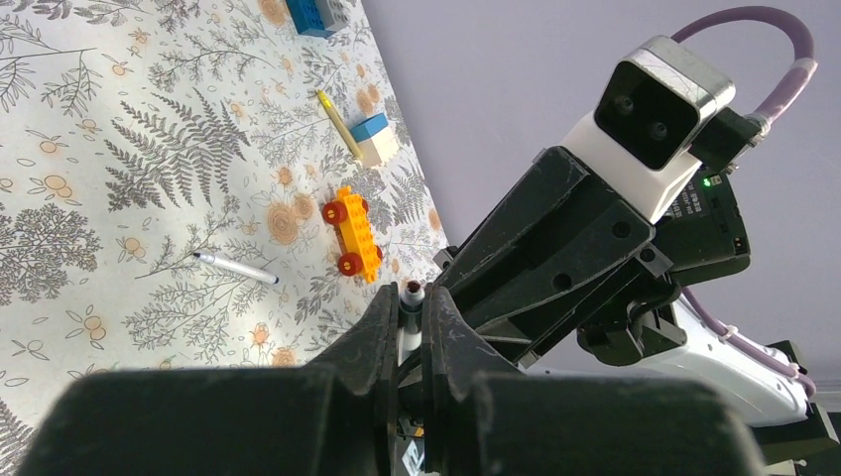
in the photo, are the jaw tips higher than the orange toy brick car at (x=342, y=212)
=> No.
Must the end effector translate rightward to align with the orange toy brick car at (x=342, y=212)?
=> No.
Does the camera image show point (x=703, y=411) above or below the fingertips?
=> Below.
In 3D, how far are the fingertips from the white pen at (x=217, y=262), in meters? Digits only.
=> 0.274
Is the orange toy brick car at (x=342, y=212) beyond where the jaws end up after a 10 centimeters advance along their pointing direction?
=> Yes.
